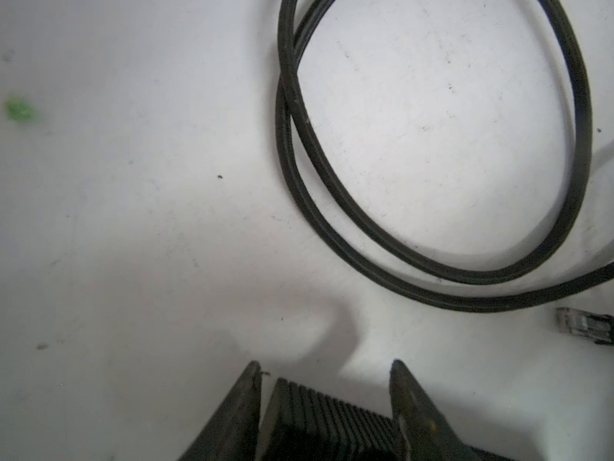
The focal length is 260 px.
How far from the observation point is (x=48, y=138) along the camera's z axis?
0.103 meters

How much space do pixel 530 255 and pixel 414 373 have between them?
79 millimetres

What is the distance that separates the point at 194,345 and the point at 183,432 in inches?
1.14

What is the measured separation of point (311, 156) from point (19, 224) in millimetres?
108

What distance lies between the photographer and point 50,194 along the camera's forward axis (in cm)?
10.2

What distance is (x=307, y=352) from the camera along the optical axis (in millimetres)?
108

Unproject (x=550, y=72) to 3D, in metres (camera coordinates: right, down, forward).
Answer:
(0.142, -0.086, 0.139)

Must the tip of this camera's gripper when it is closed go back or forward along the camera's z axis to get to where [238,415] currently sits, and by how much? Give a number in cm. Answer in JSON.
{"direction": "back", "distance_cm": 2.3}

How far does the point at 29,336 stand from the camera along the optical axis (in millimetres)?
97

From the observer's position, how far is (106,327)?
0.329 ft

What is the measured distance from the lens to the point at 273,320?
108 millimetres

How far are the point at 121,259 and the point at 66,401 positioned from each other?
48 millimetres

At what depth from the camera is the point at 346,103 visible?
11.9 cm

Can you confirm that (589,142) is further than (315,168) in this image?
Yes

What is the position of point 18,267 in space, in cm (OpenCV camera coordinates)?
(-10.2, 1.2, 9.9)

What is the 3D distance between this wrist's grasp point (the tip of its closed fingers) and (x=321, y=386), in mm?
17

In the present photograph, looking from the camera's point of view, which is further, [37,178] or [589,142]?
[589,142]

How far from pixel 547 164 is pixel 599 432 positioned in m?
0.131

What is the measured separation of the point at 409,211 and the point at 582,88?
12.2 cm

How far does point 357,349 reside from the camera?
0.364ft

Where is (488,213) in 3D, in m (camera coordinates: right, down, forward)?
(0.092, -0.008, 0.125)

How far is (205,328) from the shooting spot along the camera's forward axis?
10.4 cm

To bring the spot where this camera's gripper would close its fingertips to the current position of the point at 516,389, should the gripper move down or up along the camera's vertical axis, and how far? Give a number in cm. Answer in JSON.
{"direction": "down", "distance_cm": 2.2}

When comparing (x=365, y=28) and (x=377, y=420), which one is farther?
(x=365, y=28)

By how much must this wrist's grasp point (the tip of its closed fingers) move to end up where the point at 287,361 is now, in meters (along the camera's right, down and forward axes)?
(-0.013, 0.001, 0.012)
